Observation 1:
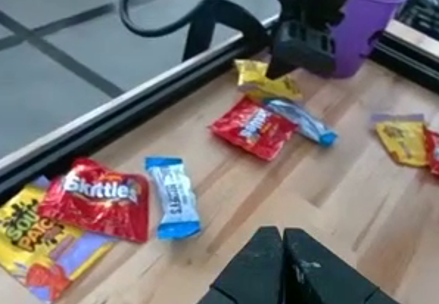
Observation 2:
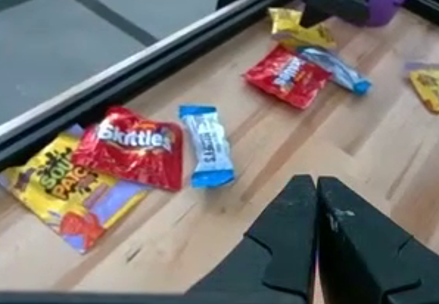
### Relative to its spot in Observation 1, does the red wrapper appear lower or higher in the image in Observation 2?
higher

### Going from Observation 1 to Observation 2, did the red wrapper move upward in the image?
yes

